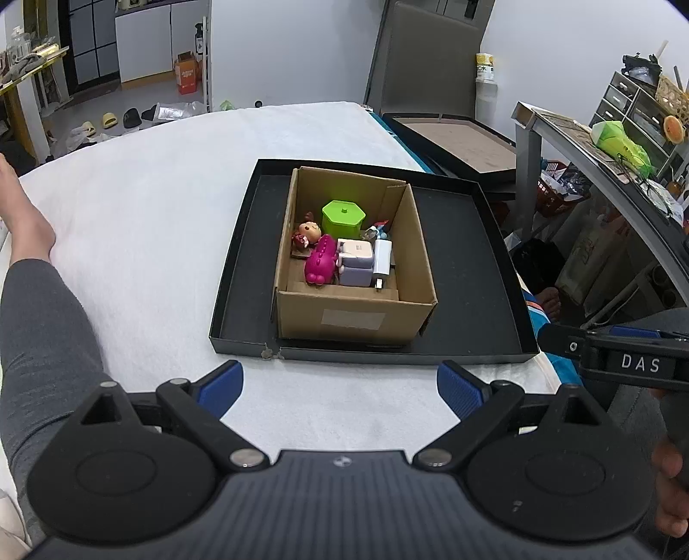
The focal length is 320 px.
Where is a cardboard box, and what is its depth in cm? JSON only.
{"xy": [353, 319], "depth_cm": 30.1}
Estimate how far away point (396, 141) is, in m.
0.665
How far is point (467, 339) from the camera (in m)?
0.387
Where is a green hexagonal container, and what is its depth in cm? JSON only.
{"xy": [343, 217], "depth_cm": 39.8}
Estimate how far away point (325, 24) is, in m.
1.228
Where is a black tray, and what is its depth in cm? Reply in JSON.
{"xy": [470, 267], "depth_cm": 46.0}
